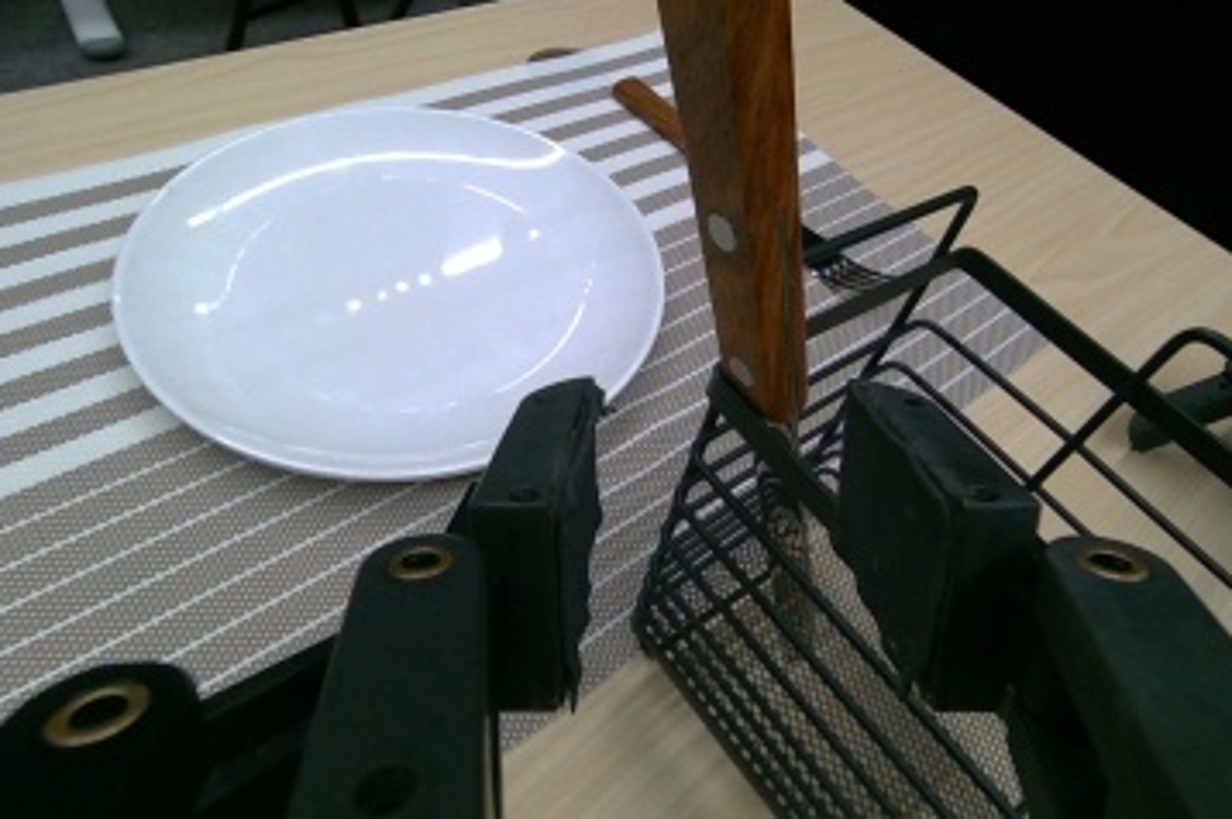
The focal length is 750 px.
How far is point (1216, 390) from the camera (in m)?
0.294
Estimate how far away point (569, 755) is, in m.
0.211
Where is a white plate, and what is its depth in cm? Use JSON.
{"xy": [380, 266], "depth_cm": 30.3}
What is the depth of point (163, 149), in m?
0.331
